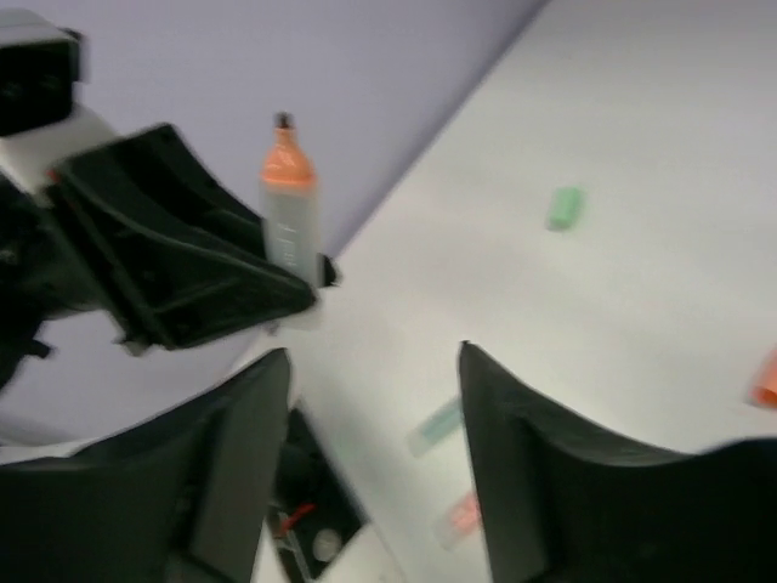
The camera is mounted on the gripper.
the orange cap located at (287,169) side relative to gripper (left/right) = left
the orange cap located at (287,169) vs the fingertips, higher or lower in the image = higher
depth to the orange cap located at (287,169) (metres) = 0.19
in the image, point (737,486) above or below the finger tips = below
